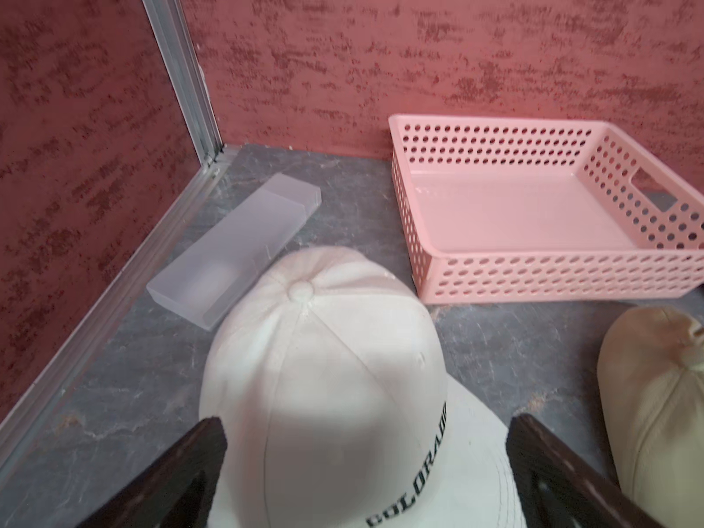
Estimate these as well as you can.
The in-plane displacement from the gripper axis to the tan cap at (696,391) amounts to 205 mm right and 62 mm down.
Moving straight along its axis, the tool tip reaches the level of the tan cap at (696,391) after 68 mm.
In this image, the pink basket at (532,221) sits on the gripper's right.
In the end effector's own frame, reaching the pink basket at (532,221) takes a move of 231 mm right, 50 mm down and 329 mm forward.
